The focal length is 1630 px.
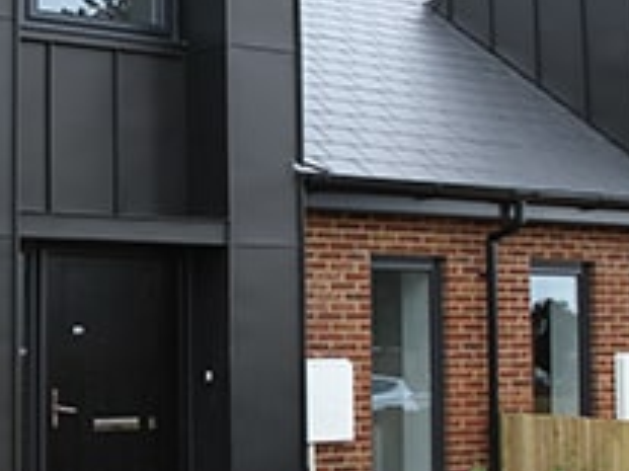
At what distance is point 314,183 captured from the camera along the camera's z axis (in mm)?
11644

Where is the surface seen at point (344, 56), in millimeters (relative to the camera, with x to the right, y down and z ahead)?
(270, -1604, 14584)

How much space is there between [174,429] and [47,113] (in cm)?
235

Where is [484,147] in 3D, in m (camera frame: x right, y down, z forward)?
(1.42, -0.74, 13.80)

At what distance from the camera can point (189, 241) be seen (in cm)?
1081

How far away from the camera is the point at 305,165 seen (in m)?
11.5

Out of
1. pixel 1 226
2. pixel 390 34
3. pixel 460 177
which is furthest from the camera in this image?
pixel 390 34

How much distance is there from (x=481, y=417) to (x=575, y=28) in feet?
14.7

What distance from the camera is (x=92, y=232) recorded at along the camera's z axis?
1045cm

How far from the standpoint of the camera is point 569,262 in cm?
1380

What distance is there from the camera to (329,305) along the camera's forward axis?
12.0 m

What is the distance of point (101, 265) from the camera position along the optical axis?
1093cm

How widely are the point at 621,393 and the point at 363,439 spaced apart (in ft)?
8.53

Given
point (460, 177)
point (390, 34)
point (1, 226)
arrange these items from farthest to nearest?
point (390, 34) > point (460, 177) > point (1, 226)

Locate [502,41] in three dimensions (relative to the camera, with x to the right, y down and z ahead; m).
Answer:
(1.87, -1.94, 16.38)

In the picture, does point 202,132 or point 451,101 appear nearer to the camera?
point 202,132

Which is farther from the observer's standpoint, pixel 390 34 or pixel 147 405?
pixel 390 34

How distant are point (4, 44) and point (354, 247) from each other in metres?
3.35

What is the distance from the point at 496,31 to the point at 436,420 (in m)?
5.12

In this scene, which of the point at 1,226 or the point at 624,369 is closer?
the point at 1,226

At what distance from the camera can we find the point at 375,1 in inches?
643

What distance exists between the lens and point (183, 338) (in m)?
11.3

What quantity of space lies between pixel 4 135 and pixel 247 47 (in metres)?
1.98
